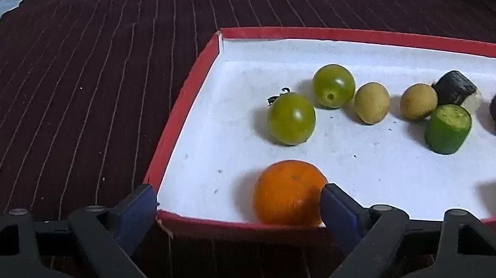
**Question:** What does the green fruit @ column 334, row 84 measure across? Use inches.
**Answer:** 1.3 inches

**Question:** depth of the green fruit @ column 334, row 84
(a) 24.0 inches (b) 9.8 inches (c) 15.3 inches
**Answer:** (b)

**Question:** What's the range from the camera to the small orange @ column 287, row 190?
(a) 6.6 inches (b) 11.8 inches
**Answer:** (a)

